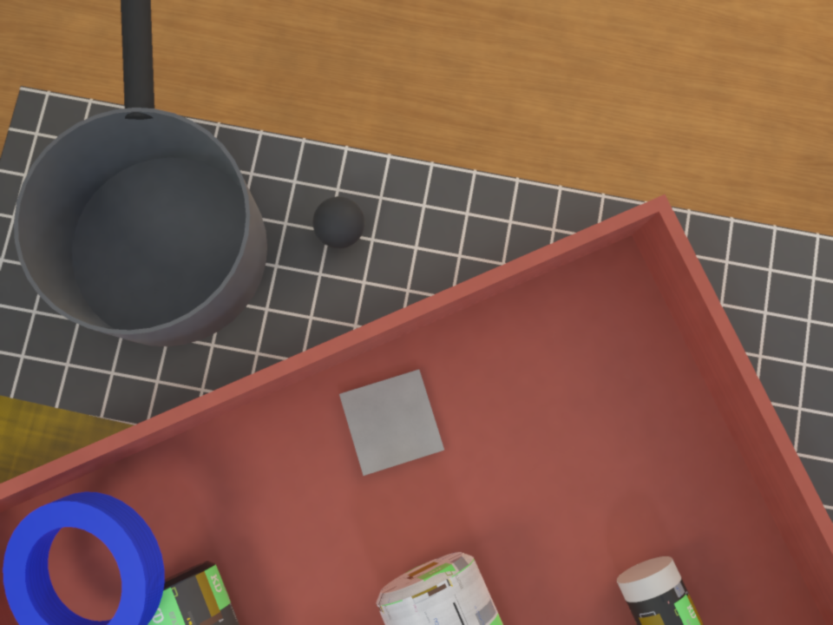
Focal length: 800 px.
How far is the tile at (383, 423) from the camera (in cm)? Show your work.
Actual size ≈ 6.8 cm
Opposite edges: (351, 434), (431, 409)
Size in the image = √((431 - 351)² + (434 - 409)²) = 84 px
Distance from the camera = focal length × actual size / size in the image = 800 × 6.8 / 84 = 64.8 cm
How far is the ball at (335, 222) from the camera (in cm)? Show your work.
Actual size ≈ 4.1 cm
Opposite edges: (312, 222), (364, 222)
Size in the image = 364 - 312 = 52 px
Distance from the camera = focal length × actual size / size in the image = 800 × 4.1 / 52 = 63.1 cm
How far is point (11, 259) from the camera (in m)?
0.673
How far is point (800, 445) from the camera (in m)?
0.664
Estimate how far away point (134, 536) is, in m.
0.545
